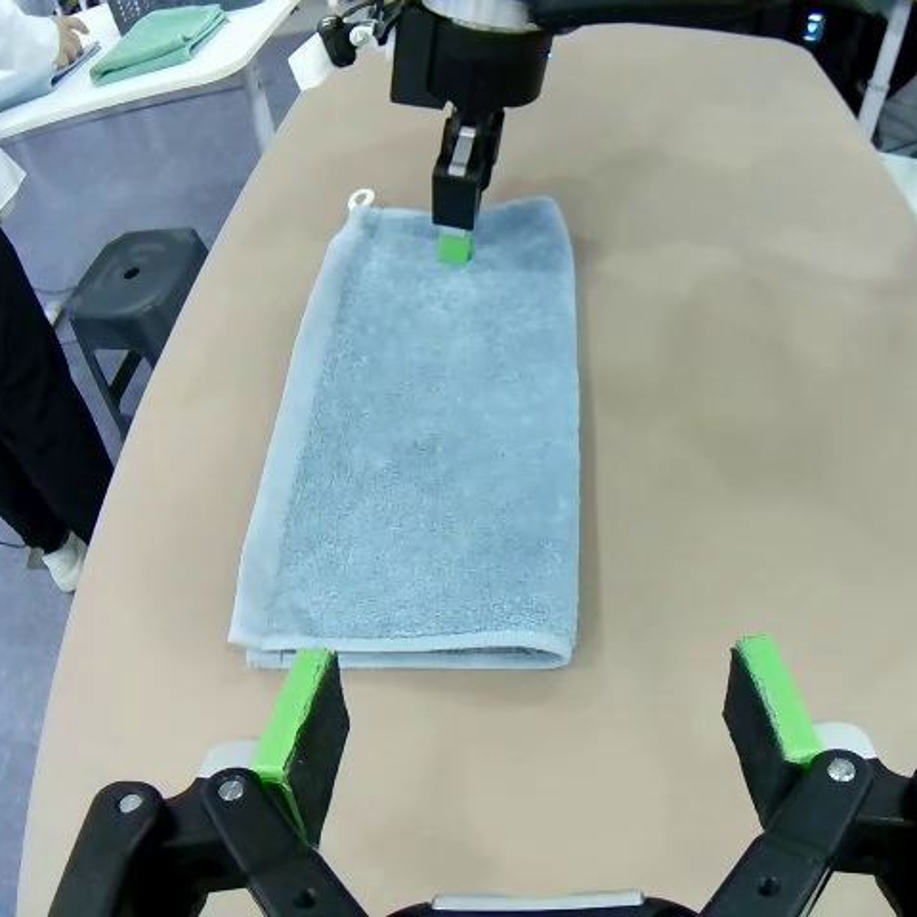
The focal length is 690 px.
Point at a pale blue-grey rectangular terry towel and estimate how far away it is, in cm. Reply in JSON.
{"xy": [411, 543], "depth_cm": 35.8}
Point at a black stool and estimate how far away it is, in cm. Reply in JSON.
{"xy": [127, 300], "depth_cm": 113.6}
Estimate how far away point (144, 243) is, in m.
1.23
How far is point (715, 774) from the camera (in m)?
0.29
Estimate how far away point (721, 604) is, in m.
0.34
